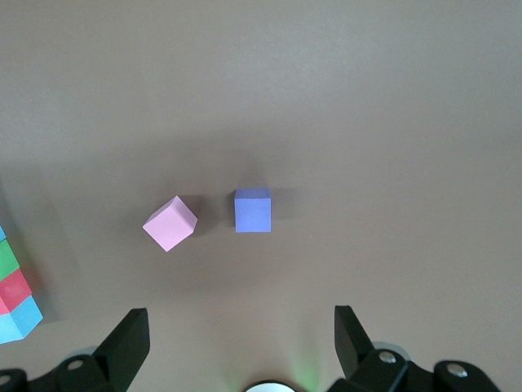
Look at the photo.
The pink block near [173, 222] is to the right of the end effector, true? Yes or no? no
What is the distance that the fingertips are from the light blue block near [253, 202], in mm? roughly 361 mm
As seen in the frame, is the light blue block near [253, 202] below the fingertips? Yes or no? no
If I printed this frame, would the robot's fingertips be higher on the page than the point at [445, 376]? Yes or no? yes
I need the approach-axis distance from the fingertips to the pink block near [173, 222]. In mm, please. roughly 360 mm
